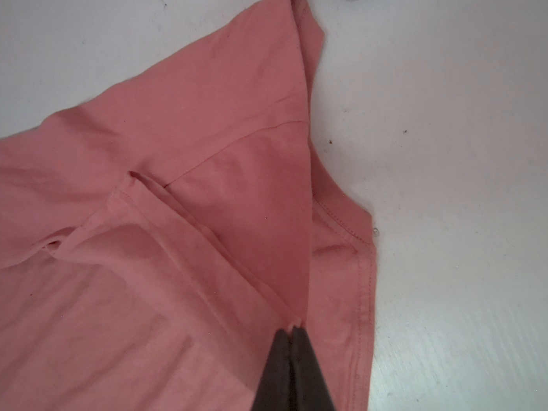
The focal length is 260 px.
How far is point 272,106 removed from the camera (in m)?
0.210

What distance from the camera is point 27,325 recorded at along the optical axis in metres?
0.275

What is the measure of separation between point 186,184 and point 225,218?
0.154ft

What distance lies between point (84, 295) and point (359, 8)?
0.337 meters

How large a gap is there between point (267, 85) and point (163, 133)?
0.340ft

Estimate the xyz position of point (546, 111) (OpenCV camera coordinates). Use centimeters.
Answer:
(18.2, -5.9, 16.2)

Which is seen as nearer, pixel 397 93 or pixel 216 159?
pixel 397 93

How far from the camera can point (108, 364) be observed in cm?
24.6

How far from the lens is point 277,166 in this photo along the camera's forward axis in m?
0.205

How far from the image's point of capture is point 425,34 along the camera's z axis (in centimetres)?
18.6

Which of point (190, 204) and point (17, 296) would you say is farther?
point (17, 296)

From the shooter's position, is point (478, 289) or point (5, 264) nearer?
point (478, 289)

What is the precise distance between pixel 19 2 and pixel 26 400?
0.404 meters

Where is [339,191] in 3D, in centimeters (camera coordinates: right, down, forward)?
(5.0, -1.0, 19.7)

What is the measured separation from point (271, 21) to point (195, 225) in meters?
0.168

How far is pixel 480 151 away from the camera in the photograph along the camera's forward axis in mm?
172

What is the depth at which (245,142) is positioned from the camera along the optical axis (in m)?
0.216

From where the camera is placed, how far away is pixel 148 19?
261 millimetres

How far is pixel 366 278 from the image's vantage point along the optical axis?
18.4 cm

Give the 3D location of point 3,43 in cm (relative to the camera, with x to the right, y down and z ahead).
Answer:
(-31.5, -17.9, 31.8)

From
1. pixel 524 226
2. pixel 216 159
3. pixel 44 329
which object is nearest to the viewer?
pixel 524 226

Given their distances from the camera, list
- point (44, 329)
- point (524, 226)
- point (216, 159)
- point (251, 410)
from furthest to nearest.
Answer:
point (44, 329) → point (216, 159) → point (524, 226) → point (251, 410)

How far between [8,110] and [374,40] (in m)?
0.390
